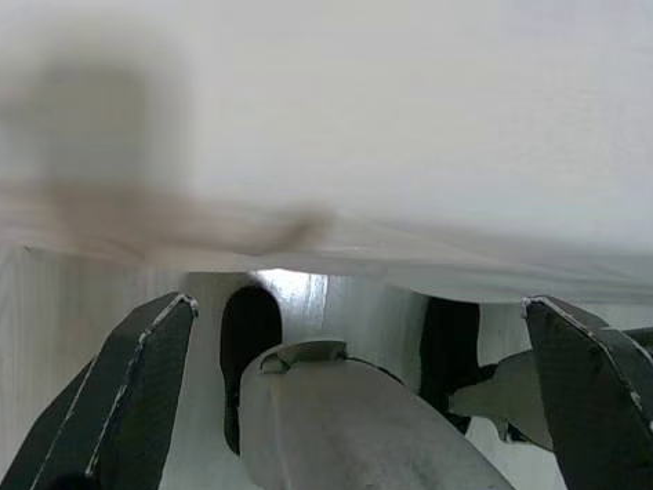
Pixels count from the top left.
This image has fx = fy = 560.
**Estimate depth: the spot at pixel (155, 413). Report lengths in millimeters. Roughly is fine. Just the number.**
87

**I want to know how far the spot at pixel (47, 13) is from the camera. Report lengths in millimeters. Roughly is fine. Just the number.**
196

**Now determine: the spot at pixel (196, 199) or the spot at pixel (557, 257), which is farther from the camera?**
spot at pixel (557, 257)

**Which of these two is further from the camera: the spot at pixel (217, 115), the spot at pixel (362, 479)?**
spot at pixel (217, 115)

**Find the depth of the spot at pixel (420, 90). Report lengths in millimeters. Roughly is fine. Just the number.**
224

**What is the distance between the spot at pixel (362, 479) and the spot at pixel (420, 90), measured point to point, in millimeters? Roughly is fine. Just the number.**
146

